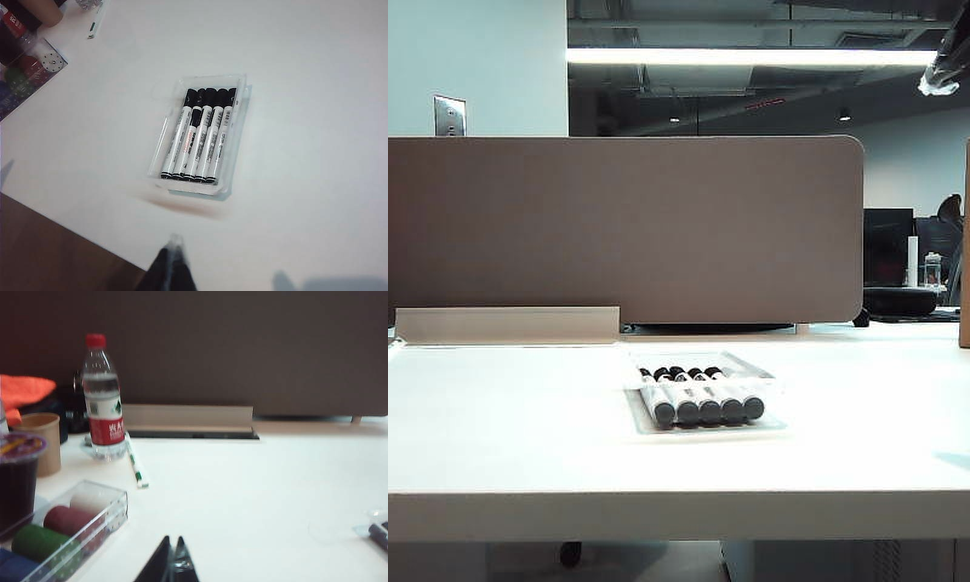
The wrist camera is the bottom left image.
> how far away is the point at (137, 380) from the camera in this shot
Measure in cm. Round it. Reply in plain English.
Measured from the camera, the point at (137, 380) is 71 centimeters away.
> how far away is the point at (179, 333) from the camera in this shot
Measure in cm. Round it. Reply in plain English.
Measured from the camera, the point at (179, 333) is 66 centimeters away.
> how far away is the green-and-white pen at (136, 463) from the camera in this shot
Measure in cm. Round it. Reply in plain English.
Measured from the camera, the green-and-white pen at (136, 463) is 52 centimeters away.
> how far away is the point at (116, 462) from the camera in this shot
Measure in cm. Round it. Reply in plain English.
Measured from the camera, the point at (116, 462) is 54 centimeters away.
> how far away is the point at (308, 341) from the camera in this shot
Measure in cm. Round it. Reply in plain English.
Measured from the camera, the point at (308, 341) is 68 centimeters away.
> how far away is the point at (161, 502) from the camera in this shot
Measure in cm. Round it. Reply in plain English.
Measured from the camera, the point at (161, 502) is 42 centimeters away.
